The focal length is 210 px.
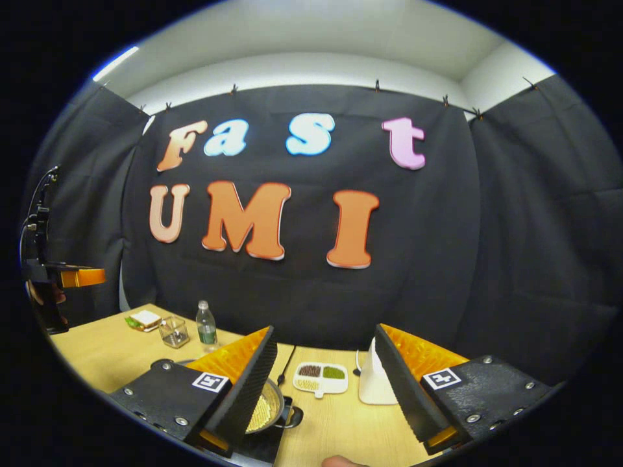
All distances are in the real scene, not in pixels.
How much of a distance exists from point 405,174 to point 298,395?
2.868 feet

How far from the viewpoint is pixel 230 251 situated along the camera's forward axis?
764 millimetres

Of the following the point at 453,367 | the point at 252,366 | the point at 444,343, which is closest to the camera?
the point at 453,367

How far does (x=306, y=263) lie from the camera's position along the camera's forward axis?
73.1cm

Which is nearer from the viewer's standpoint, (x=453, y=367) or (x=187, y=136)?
(x=453, y=367)

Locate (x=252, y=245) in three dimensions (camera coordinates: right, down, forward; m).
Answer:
(-0.214, 0.048, 0.736)

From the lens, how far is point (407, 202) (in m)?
0.679

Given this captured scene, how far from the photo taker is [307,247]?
72.8 cm

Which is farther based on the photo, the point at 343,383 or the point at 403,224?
the point at 403,224

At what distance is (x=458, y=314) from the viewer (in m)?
0.642

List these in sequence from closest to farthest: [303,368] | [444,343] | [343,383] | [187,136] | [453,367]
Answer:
[453,367] < [343,383] < [303,368] < [444,343] < [187,136]

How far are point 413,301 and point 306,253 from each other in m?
0.447

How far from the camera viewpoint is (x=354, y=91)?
2.389 ft

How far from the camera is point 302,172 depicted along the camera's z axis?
2.338 feet

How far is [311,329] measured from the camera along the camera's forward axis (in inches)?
29.02

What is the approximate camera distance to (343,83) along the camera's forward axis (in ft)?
2.506

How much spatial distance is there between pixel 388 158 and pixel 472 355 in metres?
0.952

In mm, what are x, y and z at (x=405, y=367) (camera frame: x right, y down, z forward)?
(47, 78, 79)

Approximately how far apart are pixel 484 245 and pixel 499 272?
0.462 feet

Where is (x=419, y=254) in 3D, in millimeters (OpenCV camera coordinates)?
(383, 84, 676)

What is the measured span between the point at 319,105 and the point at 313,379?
112.5 cm

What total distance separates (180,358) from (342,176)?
910 mm

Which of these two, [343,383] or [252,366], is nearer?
[252,366]
